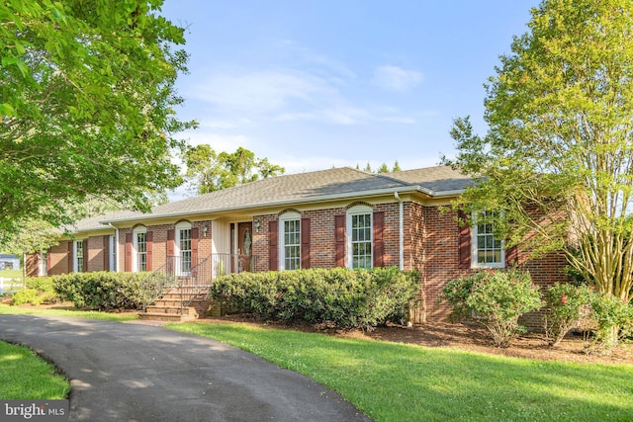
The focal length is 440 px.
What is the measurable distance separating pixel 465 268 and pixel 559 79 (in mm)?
5554

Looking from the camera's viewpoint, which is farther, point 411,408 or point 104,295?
point 104,295

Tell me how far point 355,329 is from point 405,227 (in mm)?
3125

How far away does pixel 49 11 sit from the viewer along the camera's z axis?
360 centimetres

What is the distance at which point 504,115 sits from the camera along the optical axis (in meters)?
9.32

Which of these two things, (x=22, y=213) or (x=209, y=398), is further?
(x=22, y=213)

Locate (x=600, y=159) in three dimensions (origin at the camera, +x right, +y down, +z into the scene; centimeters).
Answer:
(587, -106, 902)

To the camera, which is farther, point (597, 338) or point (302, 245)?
point (302, 245)

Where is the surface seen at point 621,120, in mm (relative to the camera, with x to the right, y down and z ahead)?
(5771, -1721, 8266)

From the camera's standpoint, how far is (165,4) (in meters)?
6.65

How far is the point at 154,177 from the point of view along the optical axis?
348 inches

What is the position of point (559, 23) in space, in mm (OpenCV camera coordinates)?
(4888, -3783, 8797)

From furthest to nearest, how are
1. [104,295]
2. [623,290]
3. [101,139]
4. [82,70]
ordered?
[104,295] > [623,290] > [101,139] > [82,70]

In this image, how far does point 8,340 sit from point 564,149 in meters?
12.6

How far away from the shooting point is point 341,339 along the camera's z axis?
9.80 metres

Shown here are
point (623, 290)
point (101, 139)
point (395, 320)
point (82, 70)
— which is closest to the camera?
point (82, 70)

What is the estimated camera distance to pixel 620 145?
8.25 meters

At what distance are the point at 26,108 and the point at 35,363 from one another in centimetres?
473

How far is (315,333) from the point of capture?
10.6m

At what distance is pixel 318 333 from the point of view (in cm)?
1060

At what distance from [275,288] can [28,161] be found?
20.4 ft

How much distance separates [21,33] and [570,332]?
12273 mm

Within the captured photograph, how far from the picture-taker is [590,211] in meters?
9.18
